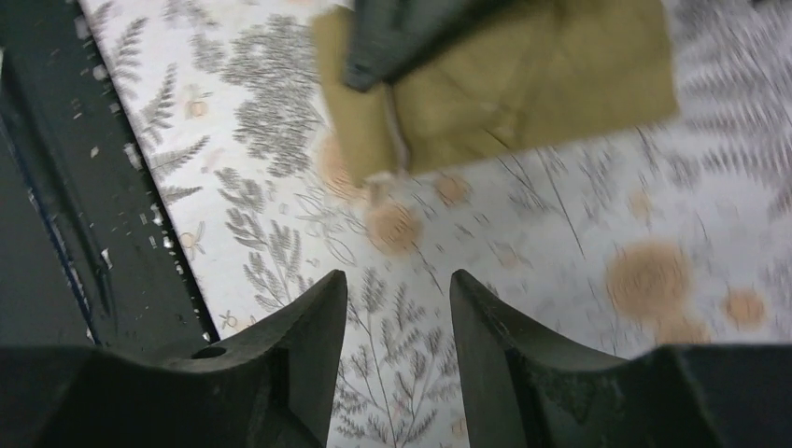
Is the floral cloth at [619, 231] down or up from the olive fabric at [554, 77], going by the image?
down
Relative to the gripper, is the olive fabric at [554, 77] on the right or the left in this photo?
right
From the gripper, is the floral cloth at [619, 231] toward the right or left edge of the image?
right
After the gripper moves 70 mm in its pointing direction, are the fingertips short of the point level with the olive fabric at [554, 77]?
Yes.
